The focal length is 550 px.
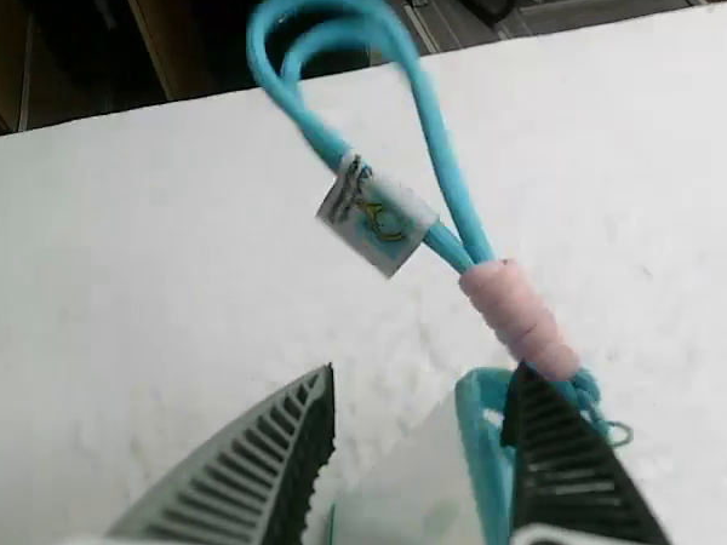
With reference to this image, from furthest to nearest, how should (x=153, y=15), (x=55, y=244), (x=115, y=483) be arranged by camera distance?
(x=153, y=15)
(x=55, y=244)
(x=115, y=483)

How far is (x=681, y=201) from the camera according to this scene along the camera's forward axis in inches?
17.47

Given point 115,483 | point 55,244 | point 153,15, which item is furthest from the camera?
point 153,15

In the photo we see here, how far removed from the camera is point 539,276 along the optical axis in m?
0.41

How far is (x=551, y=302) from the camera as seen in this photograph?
0.40m

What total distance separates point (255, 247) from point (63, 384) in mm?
162

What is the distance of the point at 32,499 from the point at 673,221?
1.606 ft

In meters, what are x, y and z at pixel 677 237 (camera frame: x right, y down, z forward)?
(0.242, -0.027, 0.424)

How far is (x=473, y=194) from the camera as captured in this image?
455mm

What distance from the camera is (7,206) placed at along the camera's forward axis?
46.1 cm

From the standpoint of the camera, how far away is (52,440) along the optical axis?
352 millimetres

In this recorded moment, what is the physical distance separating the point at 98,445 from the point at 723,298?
0.44 meters

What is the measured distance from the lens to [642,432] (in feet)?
1.13

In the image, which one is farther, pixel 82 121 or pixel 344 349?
pixel 82 121

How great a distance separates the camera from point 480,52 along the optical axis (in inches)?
22.04

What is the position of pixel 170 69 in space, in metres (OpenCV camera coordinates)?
(-0.436, -0.458, 1.233)

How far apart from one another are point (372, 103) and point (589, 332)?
287 mm

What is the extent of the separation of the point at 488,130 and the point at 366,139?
111mm

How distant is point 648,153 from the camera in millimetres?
474

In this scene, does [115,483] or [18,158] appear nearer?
[115,483]

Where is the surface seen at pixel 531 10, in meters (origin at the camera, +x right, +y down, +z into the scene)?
(0.525, -0.821, 1.711)

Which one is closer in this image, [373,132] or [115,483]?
[115,483]

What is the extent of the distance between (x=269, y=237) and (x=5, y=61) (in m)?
1.12
